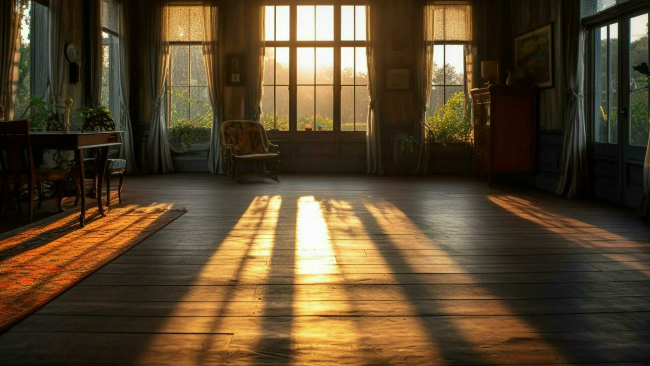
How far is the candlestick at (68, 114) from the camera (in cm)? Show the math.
Edges: (69, 97), (69, 130)
Physical span: about 35.3 cm
Apparent span = 130 - 97 = 33 px
Focal length: about 520 px
Distance = focal length * physical span / apparent span = 520 * 35.3 / 33 = 556.2 cm
